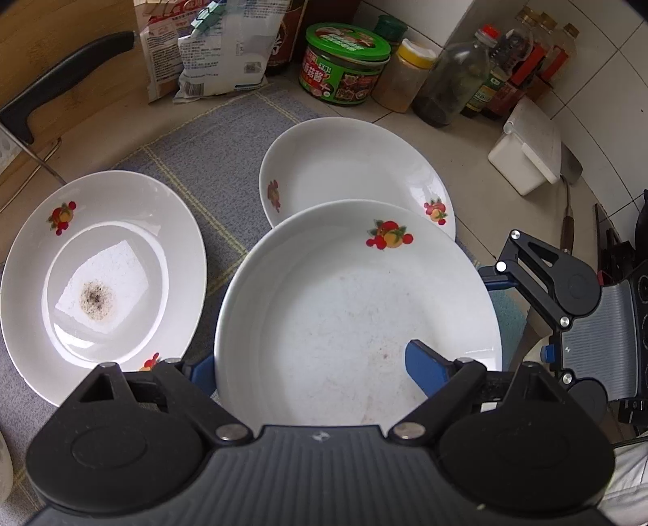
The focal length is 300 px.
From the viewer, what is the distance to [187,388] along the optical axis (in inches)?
3.01

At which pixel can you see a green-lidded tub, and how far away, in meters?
(346, 65), 0.271 meters

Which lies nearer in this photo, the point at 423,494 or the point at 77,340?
the point at 423,494

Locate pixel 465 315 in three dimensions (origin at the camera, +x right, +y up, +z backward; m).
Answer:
(0.093, -0.028, -0.176)

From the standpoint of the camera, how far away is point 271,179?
9.11 inches

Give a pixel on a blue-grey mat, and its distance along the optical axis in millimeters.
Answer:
(226, 146), 261 millimeters

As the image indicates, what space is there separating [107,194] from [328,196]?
193mm

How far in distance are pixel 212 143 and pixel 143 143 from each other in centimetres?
7.2

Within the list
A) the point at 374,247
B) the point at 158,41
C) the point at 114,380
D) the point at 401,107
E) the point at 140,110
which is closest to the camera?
the point at 114,380

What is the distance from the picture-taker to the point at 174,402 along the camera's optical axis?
0.230 feet

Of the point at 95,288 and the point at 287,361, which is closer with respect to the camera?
the point at 287,361

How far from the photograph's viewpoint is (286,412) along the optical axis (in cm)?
13.9

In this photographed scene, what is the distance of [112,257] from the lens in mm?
190

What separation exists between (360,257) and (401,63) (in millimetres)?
283

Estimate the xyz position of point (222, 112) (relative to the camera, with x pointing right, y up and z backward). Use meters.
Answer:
(-0.104, 0.168, -0.275)

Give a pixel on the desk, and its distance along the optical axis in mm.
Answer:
(372,113), 340 mm

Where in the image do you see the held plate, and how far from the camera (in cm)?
(357,316), 16.9 cm

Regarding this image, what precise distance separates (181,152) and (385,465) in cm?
28.5

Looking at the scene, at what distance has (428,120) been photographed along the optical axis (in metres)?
0.36

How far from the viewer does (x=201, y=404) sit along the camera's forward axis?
69mm

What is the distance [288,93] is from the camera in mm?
310

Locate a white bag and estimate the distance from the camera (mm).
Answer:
[210,45], 223 mm
